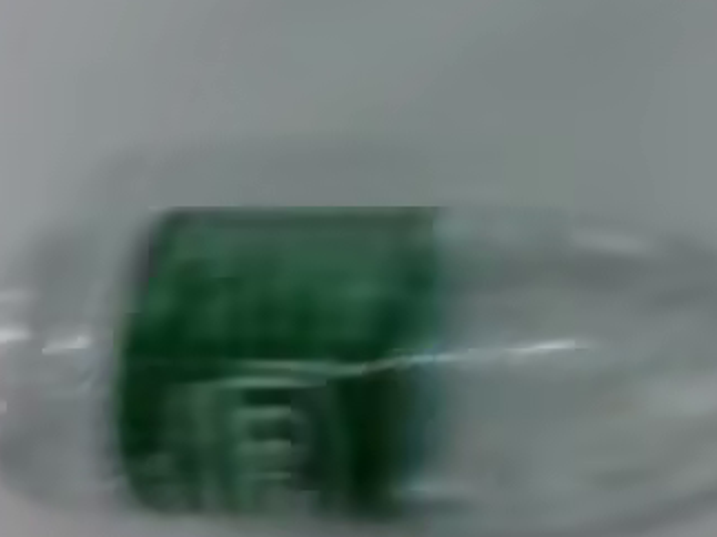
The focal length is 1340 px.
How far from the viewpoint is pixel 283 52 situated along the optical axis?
31.4 centimetres

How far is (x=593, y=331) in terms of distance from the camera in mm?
277

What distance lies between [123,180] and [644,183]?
0.12 metres

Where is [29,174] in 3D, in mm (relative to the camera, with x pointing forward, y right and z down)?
(321, -77, -22)

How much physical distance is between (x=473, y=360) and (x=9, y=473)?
0.339 ft

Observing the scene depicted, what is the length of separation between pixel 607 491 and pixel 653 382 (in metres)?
0.02

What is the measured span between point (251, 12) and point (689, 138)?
10.8cm

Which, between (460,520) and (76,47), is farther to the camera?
(76,47)

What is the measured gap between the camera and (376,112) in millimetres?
304

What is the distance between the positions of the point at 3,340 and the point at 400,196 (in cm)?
9.5

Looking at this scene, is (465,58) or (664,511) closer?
(664,511)

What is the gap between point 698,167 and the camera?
0.28 meters

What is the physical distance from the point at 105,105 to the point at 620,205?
124 mm

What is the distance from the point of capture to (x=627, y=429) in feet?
0.89

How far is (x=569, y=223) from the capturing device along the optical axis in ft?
0.94

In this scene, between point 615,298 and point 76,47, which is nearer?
point 615,298

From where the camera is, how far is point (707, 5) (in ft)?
0.96

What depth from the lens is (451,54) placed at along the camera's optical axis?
303 mm

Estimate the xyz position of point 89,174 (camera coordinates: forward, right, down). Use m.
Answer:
(0.317, -0.062, -0.022)

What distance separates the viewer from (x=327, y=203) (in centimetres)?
30.0

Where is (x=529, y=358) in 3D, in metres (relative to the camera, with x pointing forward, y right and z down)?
(0.278, 0.035, 0.019)
